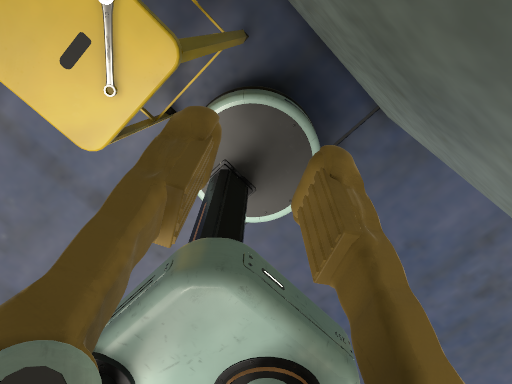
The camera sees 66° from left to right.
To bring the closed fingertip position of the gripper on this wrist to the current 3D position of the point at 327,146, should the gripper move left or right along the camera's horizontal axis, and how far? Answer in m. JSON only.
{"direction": "right", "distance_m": 0.022}

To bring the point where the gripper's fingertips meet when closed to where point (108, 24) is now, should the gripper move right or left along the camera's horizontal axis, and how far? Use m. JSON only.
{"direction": "left", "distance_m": 0.240}

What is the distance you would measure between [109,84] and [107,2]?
0.127m

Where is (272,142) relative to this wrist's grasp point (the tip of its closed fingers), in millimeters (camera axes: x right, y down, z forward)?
(49, -139, 1046)

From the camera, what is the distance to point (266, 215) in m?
1.282

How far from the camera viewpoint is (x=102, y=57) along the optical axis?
663mm

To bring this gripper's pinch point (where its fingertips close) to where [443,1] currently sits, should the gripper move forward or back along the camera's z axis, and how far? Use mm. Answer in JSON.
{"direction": "forward", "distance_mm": 100}

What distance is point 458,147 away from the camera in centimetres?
58.8

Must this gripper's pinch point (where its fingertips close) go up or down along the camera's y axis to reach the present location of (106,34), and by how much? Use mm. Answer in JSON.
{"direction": "up", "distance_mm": 248}

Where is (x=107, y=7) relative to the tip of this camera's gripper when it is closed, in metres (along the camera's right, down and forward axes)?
(-0.237, -0.285, 0.492)

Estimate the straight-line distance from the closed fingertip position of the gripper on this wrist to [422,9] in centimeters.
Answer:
21.8

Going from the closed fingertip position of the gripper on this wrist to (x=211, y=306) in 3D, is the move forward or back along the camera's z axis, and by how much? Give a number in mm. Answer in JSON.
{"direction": "forward", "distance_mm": 235}

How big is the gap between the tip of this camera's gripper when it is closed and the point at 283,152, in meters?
1.067

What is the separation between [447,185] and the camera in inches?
56.69

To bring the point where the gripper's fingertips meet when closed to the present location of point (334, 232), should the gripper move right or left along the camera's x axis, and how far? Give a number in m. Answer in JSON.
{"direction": "right", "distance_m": 0.020}

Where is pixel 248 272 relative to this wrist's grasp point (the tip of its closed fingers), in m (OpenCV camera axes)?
(-0.008, 0.087, 0.244)

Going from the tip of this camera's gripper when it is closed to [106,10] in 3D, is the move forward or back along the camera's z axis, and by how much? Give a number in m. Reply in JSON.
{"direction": "forward", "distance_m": 0.494}

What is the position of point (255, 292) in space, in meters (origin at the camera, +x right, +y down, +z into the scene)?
(0.000, 0.095, 0.370)
